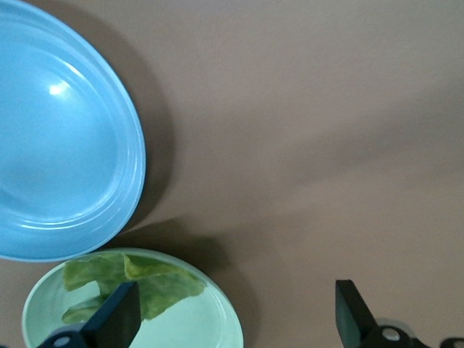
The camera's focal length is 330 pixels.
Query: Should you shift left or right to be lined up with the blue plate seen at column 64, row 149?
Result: left
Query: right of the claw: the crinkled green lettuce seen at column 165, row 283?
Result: no
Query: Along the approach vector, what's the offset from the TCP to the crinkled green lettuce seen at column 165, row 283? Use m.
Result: 0.115 m
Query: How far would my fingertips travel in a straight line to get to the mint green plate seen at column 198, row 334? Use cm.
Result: 19.6 cm
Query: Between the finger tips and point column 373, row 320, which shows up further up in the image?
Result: the finger tips
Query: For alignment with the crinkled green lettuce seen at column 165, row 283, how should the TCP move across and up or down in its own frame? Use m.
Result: left by 0.069 m; down by 0.056 m
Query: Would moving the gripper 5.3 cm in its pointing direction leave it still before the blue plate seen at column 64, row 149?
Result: yes
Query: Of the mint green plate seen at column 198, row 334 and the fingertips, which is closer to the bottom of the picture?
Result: the mint green plate seen at column 198, row 334
